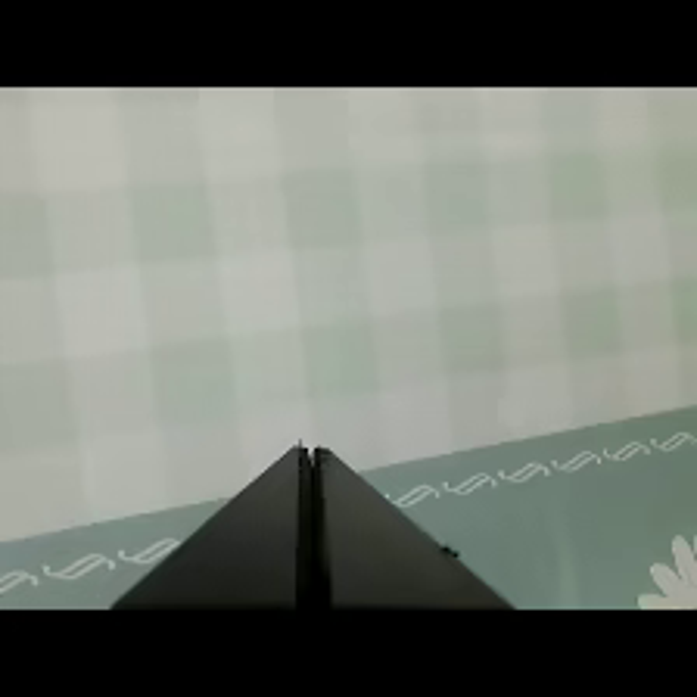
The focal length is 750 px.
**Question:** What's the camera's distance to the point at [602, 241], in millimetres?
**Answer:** Approximately 439 millimetres.

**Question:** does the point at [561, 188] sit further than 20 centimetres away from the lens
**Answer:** Yes

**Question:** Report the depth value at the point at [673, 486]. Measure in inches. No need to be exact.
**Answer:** Estimated at 18 inches.

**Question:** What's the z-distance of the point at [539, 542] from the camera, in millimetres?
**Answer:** The camera is 427 millimetres from the point at [539, 542].

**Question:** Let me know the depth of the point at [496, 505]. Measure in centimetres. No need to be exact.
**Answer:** The point at [496, 505] sits about 42 centimetres away.

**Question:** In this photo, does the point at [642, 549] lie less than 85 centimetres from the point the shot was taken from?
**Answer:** Yes

